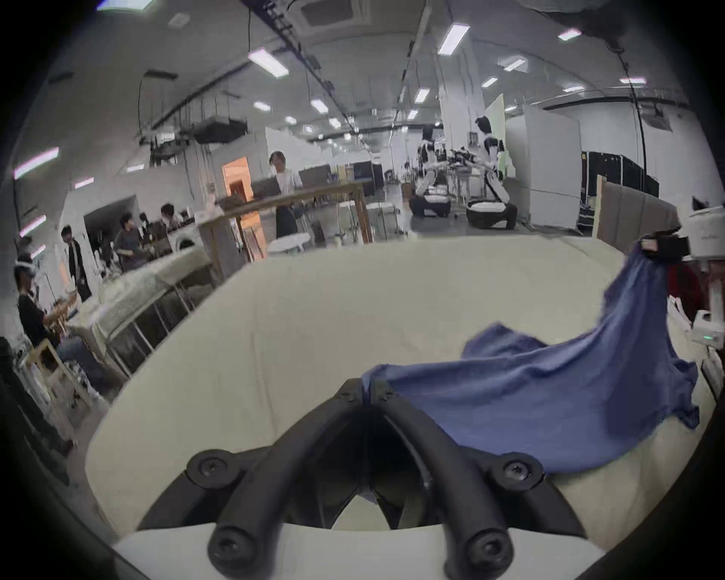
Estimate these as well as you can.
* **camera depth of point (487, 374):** 27.0 cm
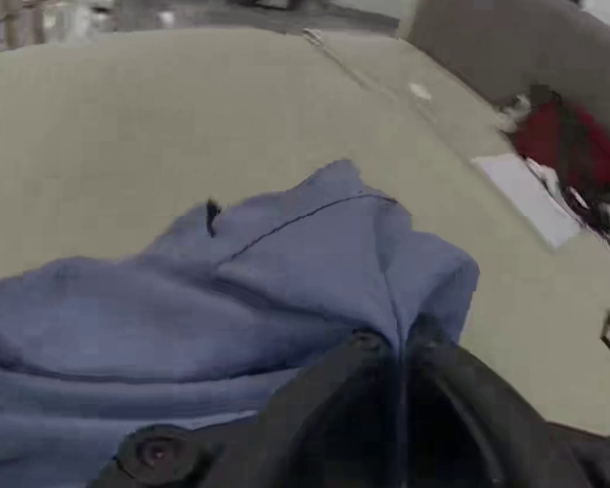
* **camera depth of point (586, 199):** 45.5 cm
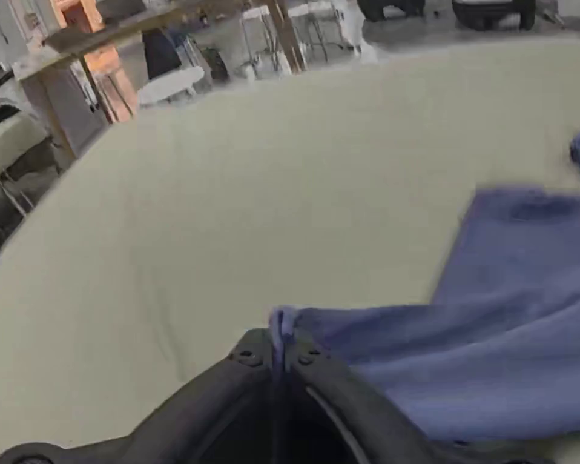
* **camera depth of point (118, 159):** 73.0 cm
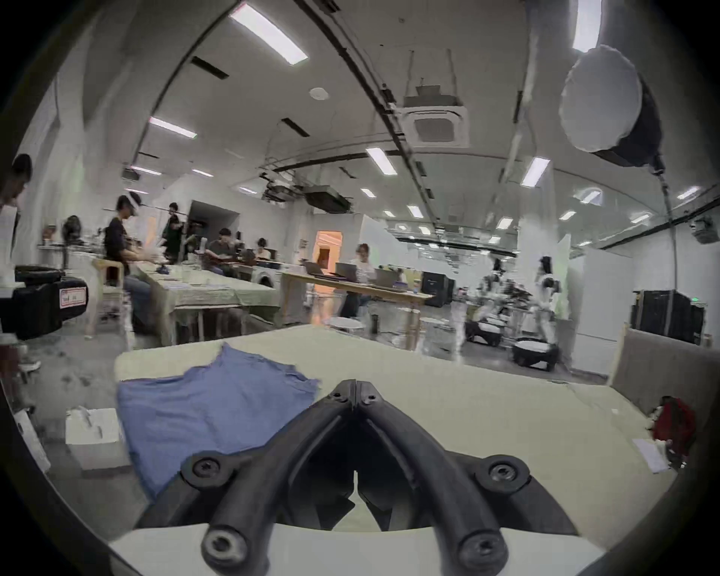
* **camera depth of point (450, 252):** 826.1 cm
